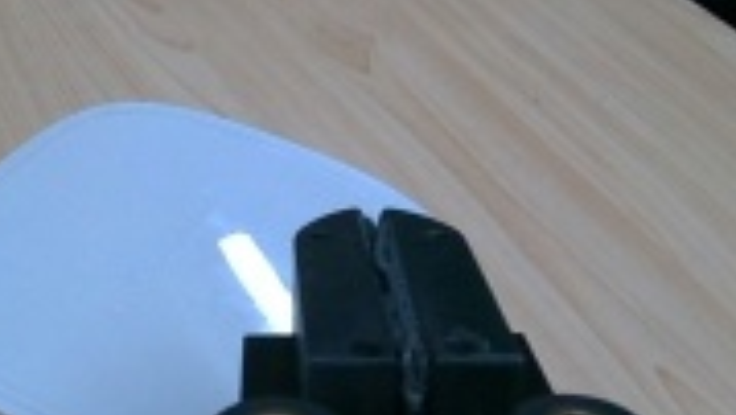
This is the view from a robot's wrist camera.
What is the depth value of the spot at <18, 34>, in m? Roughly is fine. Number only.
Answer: 0.38
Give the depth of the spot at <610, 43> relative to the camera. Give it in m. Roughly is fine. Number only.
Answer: 0.43
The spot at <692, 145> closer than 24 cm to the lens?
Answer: no
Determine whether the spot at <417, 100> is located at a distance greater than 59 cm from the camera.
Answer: no
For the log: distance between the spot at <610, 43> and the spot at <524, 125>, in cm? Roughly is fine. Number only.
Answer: 9
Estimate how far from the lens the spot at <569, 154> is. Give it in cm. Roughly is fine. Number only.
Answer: 37
